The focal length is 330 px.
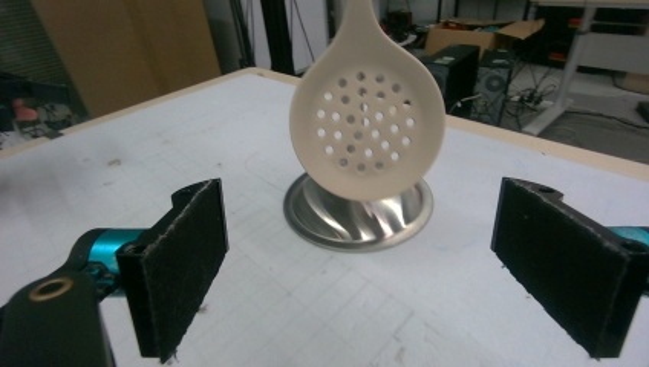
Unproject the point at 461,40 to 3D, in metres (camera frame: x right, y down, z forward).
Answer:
(0.953, -0.994, 2.283)

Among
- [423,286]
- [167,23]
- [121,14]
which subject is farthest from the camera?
[167,23]

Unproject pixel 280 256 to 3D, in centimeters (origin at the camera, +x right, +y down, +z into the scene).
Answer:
(-3.6, 6.1, 28.1)

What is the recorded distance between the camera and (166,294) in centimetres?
6.9

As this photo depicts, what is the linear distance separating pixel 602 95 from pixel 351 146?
2282mm

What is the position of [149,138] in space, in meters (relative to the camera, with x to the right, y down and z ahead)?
(-0.267, -0.070, 0.505)

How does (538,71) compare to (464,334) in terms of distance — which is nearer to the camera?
(464,334)

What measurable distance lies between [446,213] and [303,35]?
2.287 m

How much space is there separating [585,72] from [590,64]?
803 mm

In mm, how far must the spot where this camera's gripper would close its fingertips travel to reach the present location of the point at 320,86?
134

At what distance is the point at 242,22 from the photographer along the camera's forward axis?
1.550 meters

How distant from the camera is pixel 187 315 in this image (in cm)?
7.7

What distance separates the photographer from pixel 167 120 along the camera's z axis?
0.559m

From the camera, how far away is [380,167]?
0.764 ft

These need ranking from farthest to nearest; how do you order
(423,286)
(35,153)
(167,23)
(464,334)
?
1. (167,23)
2. (35,153)
3. (423,286)
4. (464,334)

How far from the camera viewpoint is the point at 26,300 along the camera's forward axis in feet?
0.181

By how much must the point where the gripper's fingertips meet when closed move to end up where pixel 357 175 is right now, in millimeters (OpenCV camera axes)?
(15, -15, 122)

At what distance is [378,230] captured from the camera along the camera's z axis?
0.932ft

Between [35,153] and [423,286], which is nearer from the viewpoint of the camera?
[423,286]

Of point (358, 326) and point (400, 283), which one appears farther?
point (400, 283)

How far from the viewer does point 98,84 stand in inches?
68.25

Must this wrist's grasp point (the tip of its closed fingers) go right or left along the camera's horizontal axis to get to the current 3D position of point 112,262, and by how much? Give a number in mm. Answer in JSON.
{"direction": "left", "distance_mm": 53}

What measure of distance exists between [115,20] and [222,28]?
2.169ft

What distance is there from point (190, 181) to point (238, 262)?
0.158 m

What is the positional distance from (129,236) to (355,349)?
0.176 metres

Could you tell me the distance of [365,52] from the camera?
0.701 feet

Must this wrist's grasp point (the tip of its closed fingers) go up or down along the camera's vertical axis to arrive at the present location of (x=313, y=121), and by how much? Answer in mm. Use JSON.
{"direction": "up", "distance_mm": 51}
